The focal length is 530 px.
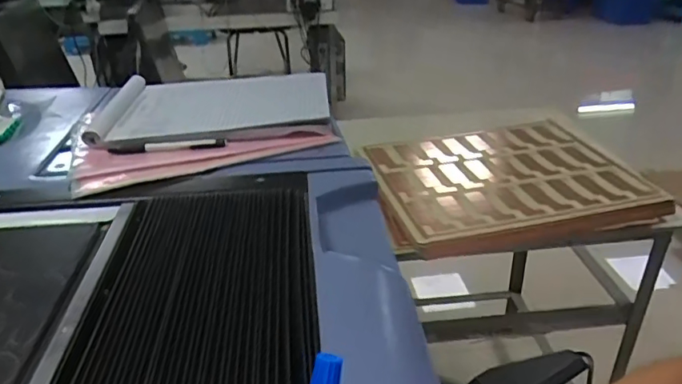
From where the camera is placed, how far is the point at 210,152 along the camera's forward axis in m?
0.634

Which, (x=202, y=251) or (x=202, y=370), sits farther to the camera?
(x=202, y=251)

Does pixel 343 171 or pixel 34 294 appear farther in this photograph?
pixel 343 171

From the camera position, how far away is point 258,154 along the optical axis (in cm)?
63.1

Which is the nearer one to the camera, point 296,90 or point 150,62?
point 296,90

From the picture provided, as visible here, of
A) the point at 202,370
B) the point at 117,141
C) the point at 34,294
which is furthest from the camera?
the point at 117,141

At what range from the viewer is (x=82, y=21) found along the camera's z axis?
7.548 feet

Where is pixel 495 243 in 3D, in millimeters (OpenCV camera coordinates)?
(236, 79, 814)

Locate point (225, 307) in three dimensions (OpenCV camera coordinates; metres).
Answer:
(-0.089, 0.089, 0.407)

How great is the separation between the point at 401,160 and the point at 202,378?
69.3cm

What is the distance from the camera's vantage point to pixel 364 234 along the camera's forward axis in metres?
0.534

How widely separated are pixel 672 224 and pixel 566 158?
20.2cm

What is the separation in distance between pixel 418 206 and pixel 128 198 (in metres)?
0.462

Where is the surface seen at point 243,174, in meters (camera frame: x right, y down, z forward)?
(-0.105, -0.019, 0.572)

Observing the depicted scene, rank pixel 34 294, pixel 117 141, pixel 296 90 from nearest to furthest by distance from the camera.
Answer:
pixel 34 294 → pixel 117 141 → pixel 296 90

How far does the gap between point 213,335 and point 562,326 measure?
81.3 centimetres

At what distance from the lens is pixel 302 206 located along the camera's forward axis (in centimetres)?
53.6

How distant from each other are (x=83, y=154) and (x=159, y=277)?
0.265 meters

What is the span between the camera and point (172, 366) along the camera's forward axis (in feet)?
1.197

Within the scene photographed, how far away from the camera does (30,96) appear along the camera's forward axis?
803 millimetres

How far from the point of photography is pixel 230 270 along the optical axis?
0.446 m

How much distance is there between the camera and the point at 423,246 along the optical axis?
0.772 metres

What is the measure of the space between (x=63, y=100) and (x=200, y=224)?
436 mm
